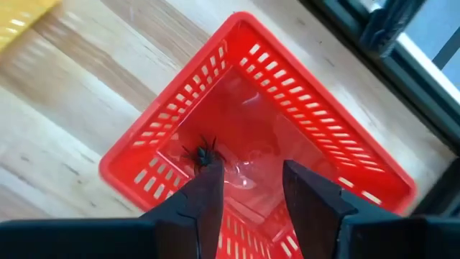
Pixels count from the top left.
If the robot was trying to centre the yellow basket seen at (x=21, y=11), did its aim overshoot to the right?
yes
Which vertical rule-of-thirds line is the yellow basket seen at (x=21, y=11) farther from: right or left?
right
